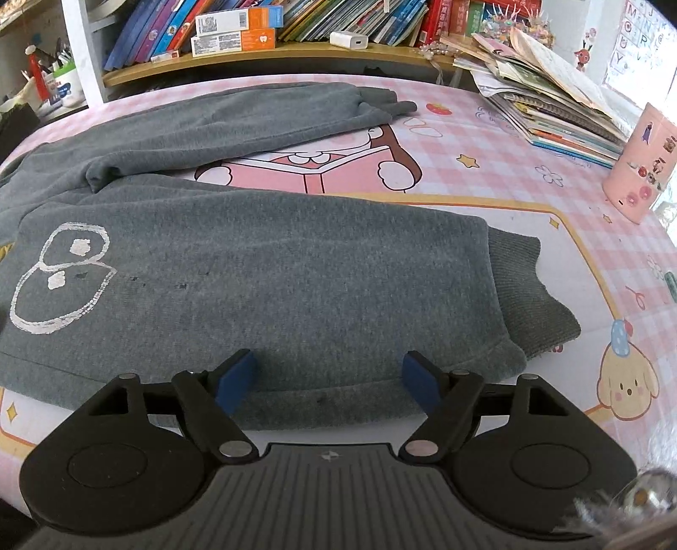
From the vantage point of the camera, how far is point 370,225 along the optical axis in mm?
206

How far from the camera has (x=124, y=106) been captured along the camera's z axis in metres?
0.384

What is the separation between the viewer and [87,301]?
17.1 cm

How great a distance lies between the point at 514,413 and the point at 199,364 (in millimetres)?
146

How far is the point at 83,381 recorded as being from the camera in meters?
0.139

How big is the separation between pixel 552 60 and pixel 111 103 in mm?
764

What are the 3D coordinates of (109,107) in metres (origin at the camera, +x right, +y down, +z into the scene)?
(-0.381, -0.305, 0.392)

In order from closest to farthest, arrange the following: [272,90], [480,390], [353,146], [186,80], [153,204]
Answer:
1. [480,390]
2. [153,204]
3. [353,146]
4. [272,90]
5. [186,80]

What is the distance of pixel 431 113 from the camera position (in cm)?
36.2

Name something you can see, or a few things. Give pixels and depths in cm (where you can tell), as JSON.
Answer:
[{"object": "ribbed cuff", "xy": [525, 288], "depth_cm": 17.5}, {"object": "pink cup", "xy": [638, 169]}]

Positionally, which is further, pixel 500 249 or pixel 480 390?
pixel 500 249

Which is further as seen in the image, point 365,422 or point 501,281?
point 501,281

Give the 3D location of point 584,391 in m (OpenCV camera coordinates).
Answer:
(0.176, 0.075, 0.153)

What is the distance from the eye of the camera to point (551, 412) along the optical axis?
6.6 centimetres

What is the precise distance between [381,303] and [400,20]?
0.563 meters

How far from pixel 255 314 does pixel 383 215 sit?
105mm

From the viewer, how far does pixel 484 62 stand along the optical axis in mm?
372

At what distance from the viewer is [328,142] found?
0.972ft
